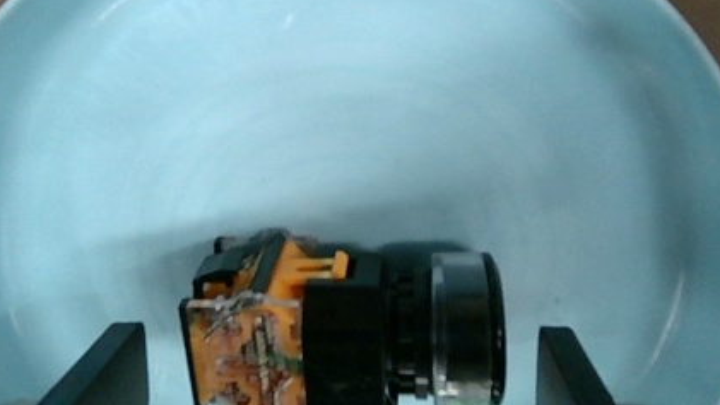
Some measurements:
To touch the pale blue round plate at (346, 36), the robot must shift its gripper 0.002 m to the right, 0.080 m up and 0.016 m back.
